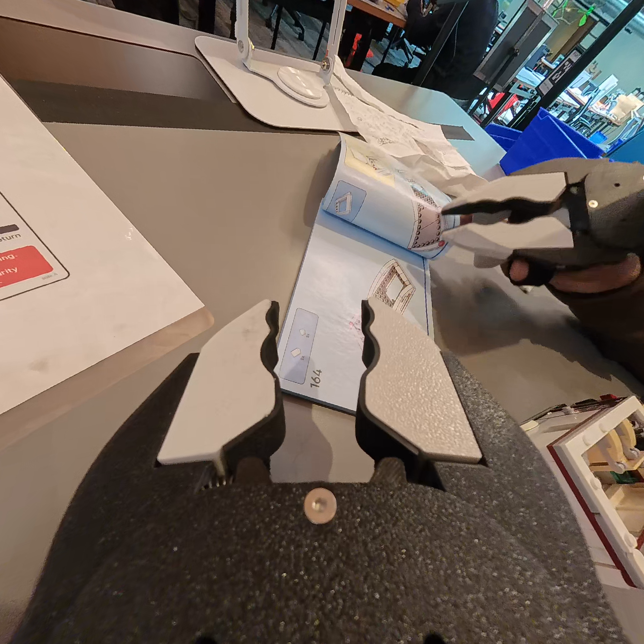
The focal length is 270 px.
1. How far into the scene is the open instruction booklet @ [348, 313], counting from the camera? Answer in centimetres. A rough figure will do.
Estimated at 21 cm.
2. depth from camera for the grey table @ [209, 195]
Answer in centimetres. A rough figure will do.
Its depth is about 22 cm.
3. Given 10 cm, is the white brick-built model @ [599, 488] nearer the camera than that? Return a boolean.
false
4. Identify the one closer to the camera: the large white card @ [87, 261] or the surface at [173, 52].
The large white card @ [87, 261] is nearer the lens.
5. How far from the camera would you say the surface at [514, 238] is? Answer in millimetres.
About 214 mm.
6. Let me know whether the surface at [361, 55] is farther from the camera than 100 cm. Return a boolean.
true
